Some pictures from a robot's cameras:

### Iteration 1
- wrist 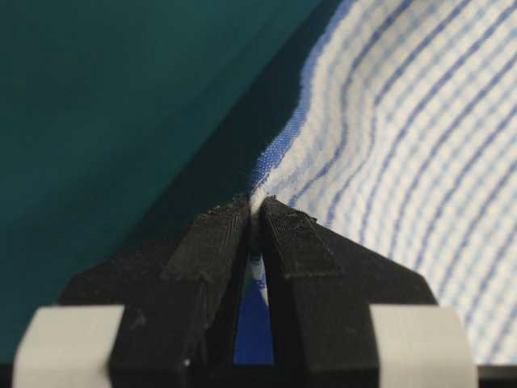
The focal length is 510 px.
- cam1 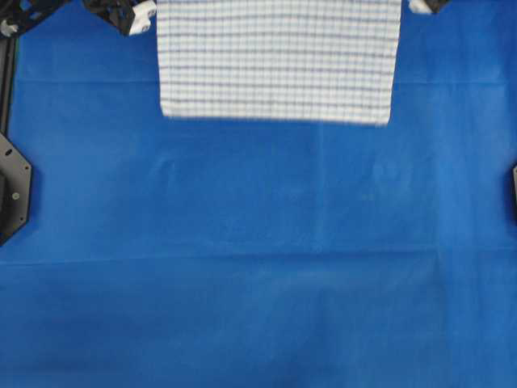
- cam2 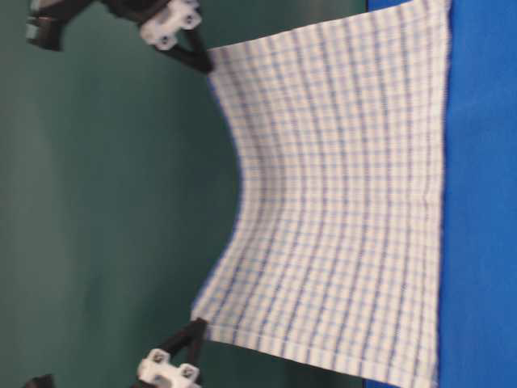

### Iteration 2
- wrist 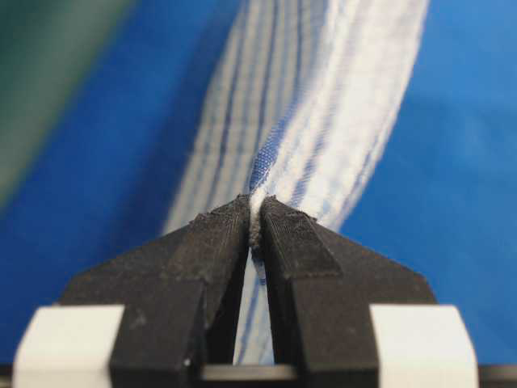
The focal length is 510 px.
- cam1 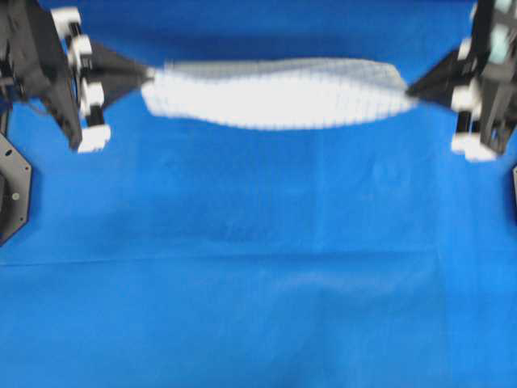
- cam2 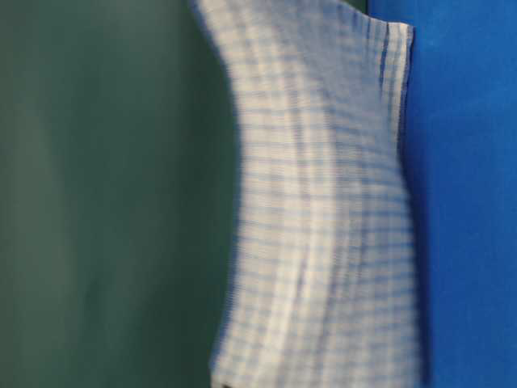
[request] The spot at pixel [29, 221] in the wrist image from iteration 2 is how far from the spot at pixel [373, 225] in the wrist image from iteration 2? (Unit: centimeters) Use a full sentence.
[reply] The Euclidean distance from the spot at pixel [373, 225] in the wrist image from iteration 2 to the spot at pixel [29, 221] in the wrist image from iteration 2 measures 24.8 centimeters.
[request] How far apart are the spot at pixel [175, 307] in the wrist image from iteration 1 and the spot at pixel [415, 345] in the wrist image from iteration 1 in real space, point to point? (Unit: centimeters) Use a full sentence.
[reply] The spot at pixel [415, 345] in the wrist image from iteration 1 lies at a distance from the spot at pixel [175, 307] in the wrist image from iteration 1 of about 4.0 centimeters.
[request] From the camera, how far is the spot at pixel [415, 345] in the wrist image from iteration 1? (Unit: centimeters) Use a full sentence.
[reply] The distance between the camera and the spot at pixel [415, 345] in the wrist image from iteration 1 comes out to 7.6 centimeters.
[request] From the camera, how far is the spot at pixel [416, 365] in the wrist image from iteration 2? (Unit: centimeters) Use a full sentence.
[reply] Seen from the camera, the spot at pixel [416, 365] in the wrist image from iteration 2 lies at a depth of 6.9 centimeters.
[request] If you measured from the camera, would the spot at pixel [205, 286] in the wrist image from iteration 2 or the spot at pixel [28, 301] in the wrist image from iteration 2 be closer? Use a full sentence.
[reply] Of the spot at pixel [205, 286] in the wrist image from iteration 2 and the spot at pixel [28, 301] in the wrist image from iteration 2, the one in front from the camera's view is the spot at pixel [205, 286] in the wrist image from iteration 2.
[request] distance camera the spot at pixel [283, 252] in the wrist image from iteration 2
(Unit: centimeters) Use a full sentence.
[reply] The z-distance from the camera to the spot at pixel [283, 252] in the wrist image from iteration 2 is 10.8 centimeters.
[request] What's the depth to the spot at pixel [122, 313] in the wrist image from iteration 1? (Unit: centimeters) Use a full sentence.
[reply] The z-distance from the camera to the spot at pixel [122, 313] in the wrist image from iteration 1 is 8.6 centimeters.
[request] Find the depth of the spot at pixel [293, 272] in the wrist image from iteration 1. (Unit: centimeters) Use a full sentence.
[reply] Relative to the camera, the spot at pixel [293, 272] in the wrist image from iteration 1 sits at a depth of 9.7 centimeters.
